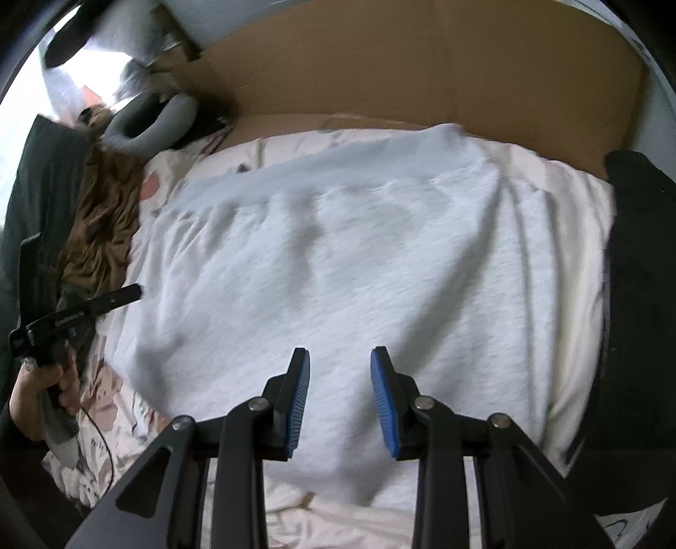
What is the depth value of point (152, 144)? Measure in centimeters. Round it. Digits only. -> 41
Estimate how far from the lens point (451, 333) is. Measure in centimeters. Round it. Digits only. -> 18
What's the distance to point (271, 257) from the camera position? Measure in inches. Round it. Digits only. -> 10
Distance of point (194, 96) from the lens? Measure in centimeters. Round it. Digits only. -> 49
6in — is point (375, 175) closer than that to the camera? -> no
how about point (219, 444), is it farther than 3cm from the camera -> yes
